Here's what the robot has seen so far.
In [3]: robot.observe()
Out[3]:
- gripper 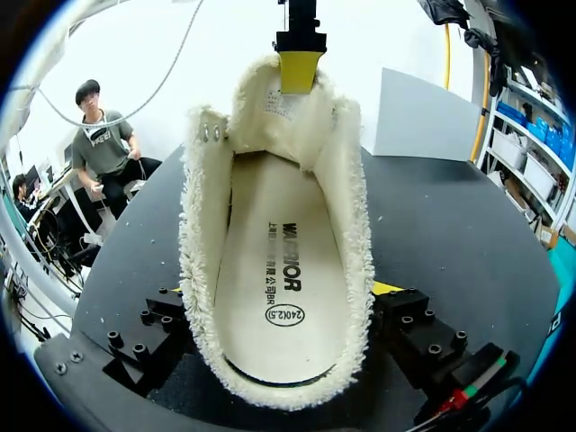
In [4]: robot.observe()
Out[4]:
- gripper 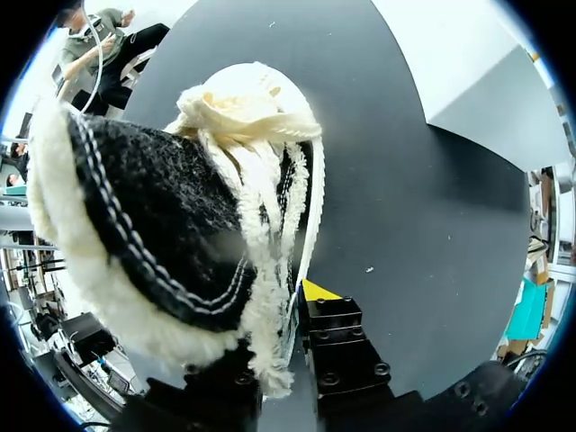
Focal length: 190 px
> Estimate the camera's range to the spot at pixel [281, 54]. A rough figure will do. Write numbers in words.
one hundred forty-six millimetres
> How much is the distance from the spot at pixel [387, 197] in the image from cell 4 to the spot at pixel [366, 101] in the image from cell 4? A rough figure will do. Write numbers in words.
eighty-nine millimetres
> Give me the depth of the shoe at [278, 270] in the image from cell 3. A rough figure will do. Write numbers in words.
ninety-four millimetres
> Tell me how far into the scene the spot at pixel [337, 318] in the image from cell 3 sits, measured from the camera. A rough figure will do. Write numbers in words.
seventy-two millimetres
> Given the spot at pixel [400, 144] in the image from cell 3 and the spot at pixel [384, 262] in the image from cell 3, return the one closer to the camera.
the spot at pixel [384, 262] in the image from cell 3
